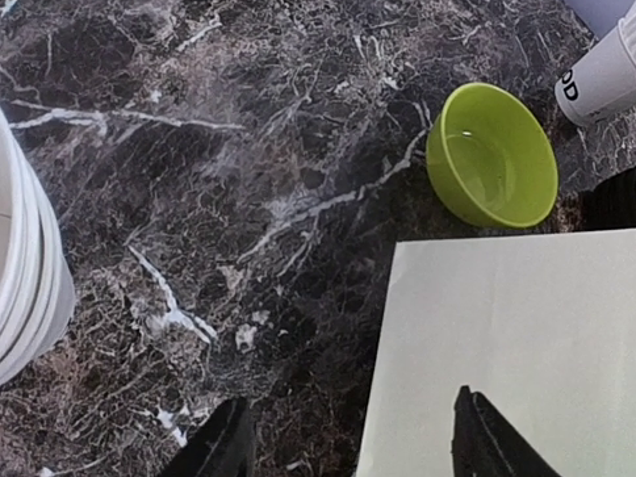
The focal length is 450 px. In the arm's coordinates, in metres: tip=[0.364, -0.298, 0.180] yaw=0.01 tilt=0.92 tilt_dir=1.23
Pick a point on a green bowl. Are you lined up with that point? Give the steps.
Green bowl: at (493, 174)
Going straight down, the gripper lands at: (232, 389)
Offset right in the picture ≈ 0.193 m
Offset up in the picture ≈ 0.159 m
Picture right, in the arm's axes = (cos(yaw), sin(yaw)) = (cos(0.01), sin(0.01)) = (1.000, 0.010)
Picture up, in the arm's axes = (-sin(yaw), cos(yaw)) = (-0.010, 1.000)
Move = offset right * picture right + offset up * picture up = 0.193 * (1.000, 0.010) + 0.159 * (-0.010, 1.000) = (0.191, 0.161) m
Goal = tip + move = (0.364, -0.298) + (0.191, 0.161) = (0.555, -0.137) m
Length of the move = sqrt(0.191^2 + 0.161^2) = 0.250 m
Lined up (within 0.02 m)? 0.250 >= 0.02, so no
